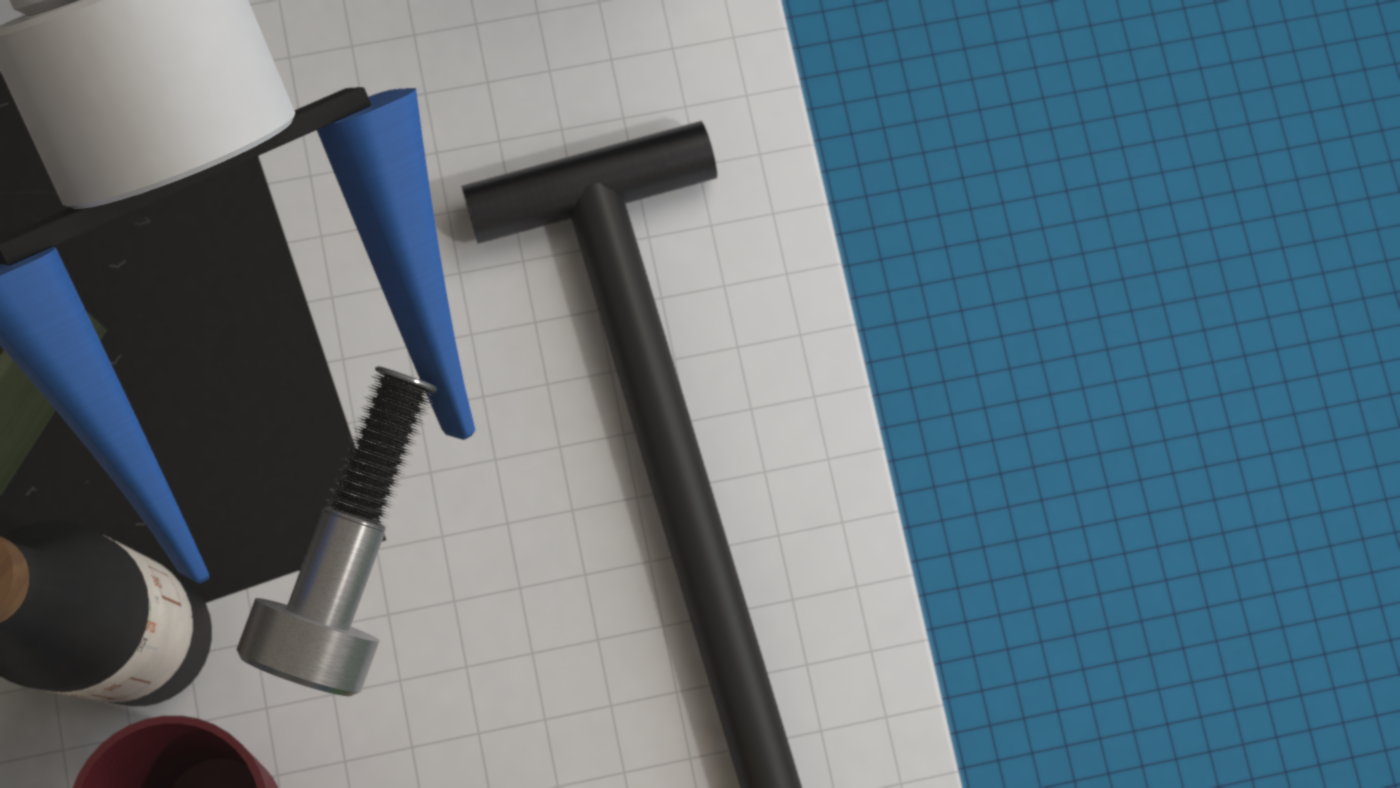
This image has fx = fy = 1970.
Say which is nearer to the lens: the bolt at (340,557) or the hammer at (656,405).
The bolt

Say which is nearer to the lens: the point at (1043,279) or the point at (25,521).
The point at (25,521)

Say which is nearer to the lens: the point at (507,173) or the point at (158,531).
The point at (158,531)

Say which is nearer to the lens: the point at (747,640) or the point at (1119,364).
The point at (747,640)

Can you tell how far the point at (543,167) is from the camera?
861 millimetres

What is the distance between the point at (158,531) and the bolt at (340,557), measured point to point?
52 millimetres

